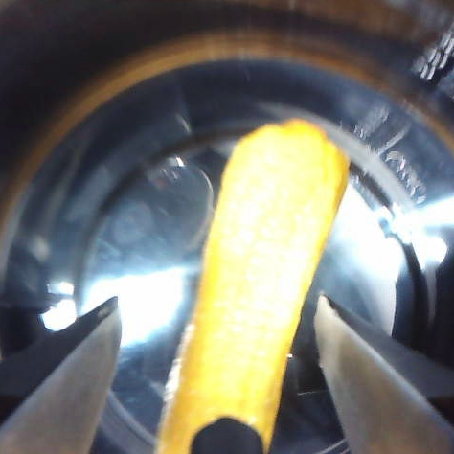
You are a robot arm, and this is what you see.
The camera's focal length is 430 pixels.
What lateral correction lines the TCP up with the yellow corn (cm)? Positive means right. 1.6
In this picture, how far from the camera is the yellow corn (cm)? 12.1
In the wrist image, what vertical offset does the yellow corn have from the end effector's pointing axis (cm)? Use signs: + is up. 1.3
